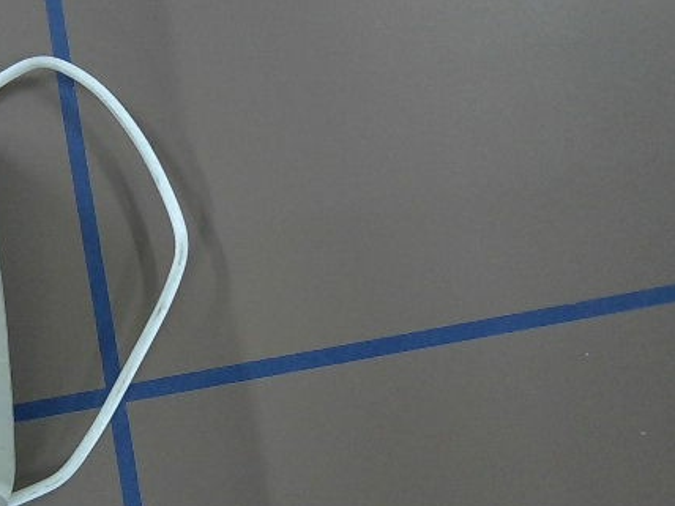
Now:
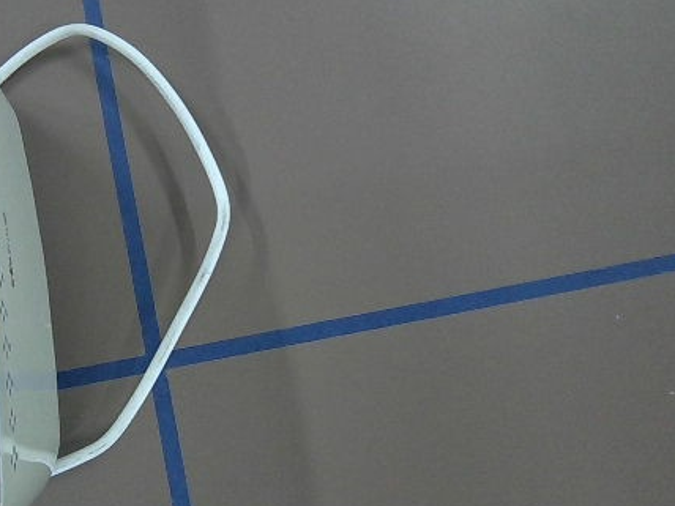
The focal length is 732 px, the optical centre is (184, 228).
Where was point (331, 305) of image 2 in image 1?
[293, 339]
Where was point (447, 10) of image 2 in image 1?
[415, 41]
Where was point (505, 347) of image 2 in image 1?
[470, 384]
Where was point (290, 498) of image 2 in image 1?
out of view
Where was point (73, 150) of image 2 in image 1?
[37, 182]
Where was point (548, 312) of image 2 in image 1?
[514, 349]
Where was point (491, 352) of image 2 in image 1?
[455, 389]
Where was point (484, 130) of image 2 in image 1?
[452, 162]
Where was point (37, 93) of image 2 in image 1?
[2, 127]
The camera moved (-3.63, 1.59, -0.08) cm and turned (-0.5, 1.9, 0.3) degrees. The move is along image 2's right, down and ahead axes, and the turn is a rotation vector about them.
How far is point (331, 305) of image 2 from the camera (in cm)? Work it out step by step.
In image 1: (293, 339)
Lens distortion: small
Without the rotation = (293, 339) rotated by (0.5, -1.9, -0.3) degrees = (269, 331)
Shift in x = 269 - 331 = -62 px
Pixels from centre = 269 - 184 = 85 px
Depth = (focal length * move right - pixels from centre * move ahead) / shift = (732 * (-3.63) - 85 * (-0.08)) / (-62) = (-2657.16 - (-6.8)) / (-62) = -2650.36 / (-62) = 42.7 cm
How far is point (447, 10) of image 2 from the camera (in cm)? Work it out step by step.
In image 1: (415, 41)
Lens distortion: small
Without the rotation = (415, 41) rotated by (0.5, -1.9, -0.3) degrees = (388, 35)
Shift in x = 388 - 447 = -59 px
Pixels from centre = 388 - 184 = 204 px
Depth = (focal length * move right - pixels from centre * move ahead) / shift = (732 * (-3.63) - 204 * (-0.08)) / (-59) = (-2657.16 - (-16.32)) / (-59) = -2640.84 / (-59) = 44.8 cm
